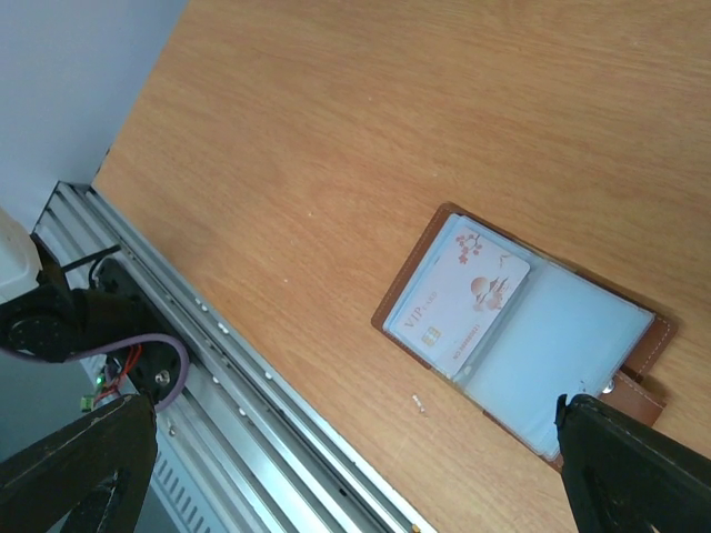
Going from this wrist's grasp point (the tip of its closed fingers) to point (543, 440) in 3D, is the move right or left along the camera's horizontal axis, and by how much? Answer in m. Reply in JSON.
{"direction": "right", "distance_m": 0.102}

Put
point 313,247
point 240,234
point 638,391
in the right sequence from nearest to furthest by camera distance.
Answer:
point 638,391
point 313,247
point 240,234

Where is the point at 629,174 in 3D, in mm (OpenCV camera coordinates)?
(165, -53, 258)

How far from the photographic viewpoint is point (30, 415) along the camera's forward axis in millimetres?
538

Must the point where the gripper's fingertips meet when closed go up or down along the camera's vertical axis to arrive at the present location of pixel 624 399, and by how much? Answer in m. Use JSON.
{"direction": "down", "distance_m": 0.037}

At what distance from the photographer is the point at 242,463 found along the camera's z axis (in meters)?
0.364

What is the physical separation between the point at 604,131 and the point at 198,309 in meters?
0.372

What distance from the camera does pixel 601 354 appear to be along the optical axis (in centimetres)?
23.0

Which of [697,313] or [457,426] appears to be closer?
[697,313]

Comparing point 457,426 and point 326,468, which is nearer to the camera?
point 457,426

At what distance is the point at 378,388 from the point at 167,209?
12.79 inches

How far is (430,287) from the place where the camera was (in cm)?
29.8

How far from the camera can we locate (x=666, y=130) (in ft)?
0.830

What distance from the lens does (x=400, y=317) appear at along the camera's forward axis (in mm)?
305

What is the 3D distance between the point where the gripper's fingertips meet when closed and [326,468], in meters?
0.261

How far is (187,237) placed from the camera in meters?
0.461

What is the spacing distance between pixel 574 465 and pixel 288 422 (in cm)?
29.6

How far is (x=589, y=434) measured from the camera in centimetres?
8.1

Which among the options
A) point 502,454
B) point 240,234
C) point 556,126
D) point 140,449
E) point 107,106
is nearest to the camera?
point 140,449

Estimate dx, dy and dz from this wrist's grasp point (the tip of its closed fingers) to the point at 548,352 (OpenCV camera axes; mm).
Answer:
(110, 17, 150)

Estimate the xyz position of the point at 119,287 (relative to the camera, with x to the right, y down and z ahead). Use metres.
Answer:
(-0.260, 0.027, 0.485)

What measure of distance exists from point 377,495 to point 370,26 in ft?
1.263

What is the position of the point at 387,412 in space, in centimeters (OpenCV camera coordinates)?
(2.4, 10.5, 30.6)

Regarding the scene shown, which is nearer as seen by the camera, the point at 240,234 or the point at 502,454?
the point at 502,454

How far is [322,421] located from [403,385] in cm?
7.4

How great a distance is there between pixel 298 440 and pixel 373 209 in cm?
19.2

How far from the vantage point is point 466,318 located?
0.281 meters
